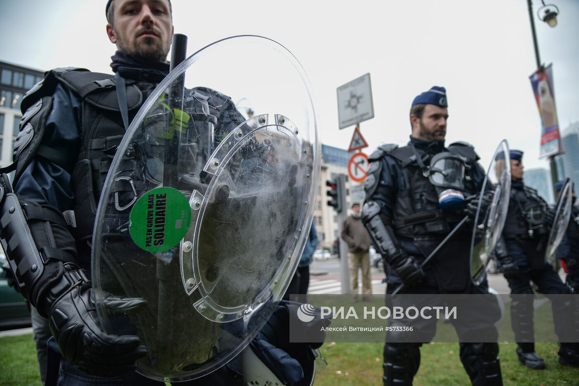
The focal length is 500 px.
Input: Which object, the transparent riot shield at column 207, row 207 or the gas mask at column 448, row 180, has more distance to the camera?
(A) the gas mask
(B) the transparent riot shield
Output: (A) the gas mask
Input: Which object, the black leather glove at column 89, row 329 or the surface at column 242, row 212, has more distance to the camera?
(A) the black leather glove at column 89, row 329
(B) the surface at column 242, row 212
Output: (B) the surface at column 242, row 212
Input: Which object, the surface at column 252, row 167 or the surface at column 464, row 261, has more distance to the camera?
(A) the surface at column 464, row 261
(B) the surface at column 252, row 167
Output: (A) the surface at column 464, row 261
Input: The surface at column 82, row 178 is how far from the camera?
(A) 196.2 cm
(B) 105.4 cm
(C) 56.7 cm
Output: (B) 105.4 cm
Input: What distance separates the black leather glove at column 89, row 329 from the transparent riot shield at column 207, row 207?
(A) 8.8 cm
(B) 51.2 cm
(C) 15.8 cm
(D) 28.4 cm
Output: (D) 28.4 cm
Input: Estimate, in the real 3D scene, the distance from the gas mask at column 448, row 180 to the surface at column 252, row 167.
(A) 118.2 cm
(B) 59.7 cm
Output: (A) 118.2 cm
